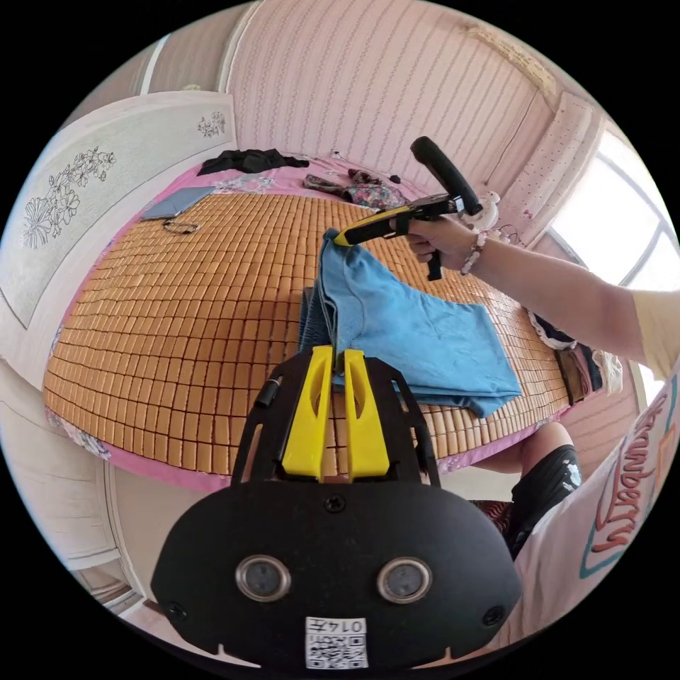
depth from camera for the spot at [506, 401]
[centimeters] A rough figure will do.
Estimated at 34 cm.
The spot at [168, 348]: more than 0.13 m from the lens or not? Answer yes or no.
yes
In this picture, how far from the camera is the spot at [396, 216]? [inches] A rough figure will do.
Close to 9 in.
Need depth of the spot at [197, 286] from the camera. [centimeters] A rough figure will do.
Around 30 cm.
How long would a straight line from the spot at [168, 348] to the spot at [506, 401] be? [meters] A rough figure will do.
Looks like 0.64 m.
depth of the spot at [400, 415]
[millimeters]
The camera is 79 mm from the spot at [400, 415].
